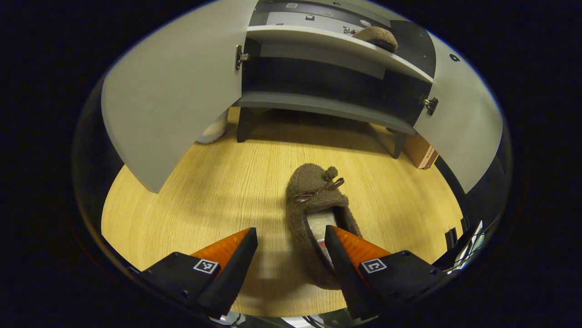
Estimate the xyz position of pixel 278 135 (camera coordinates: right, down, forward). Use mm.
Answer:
(-29, -89, 361)

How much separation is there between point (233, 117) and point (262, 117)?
0.095 meters

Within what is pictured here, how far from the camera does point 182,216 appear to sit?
18.3 centimetres

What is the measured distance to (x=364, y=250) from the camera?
0.286 feet

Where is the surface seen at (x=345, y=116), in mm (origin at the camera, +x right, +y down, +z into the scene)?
(114, -116, 270)

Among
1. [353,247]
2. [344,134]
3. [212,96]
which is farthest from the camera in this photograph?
[344,134]

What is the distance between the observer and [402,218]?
0.218 meters

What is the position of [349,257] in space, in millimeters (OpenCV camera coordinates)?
(44, 76, 81)

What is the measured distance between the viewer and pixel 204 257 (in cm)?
7.4

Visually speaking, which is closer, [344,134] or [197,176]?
[197,176]

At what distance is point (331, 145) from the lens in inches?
14.13

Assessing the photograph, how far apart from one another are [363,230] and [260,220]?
17.5 cm

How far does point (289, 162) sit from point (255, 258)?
213 mm

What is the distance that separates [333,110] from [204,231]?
0.335m

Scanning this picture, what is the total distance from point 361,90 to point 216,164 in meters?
0.529

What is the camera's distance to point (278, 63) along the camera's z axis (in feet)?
1.194

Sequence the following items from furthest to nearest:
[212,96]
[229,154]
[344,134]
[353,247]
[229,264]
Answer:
[344,134], [229,154], [212,96], [353,247], [229,264]

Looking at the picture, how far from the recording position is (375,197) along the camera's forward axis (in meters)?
0.257

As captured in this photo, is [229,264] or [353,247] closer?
[229,264]

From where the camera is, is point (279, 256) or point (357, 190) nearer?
point (279, 256)

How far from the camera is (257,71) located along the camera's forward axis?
1.255 ft

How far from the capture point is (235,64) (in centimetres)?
17.7
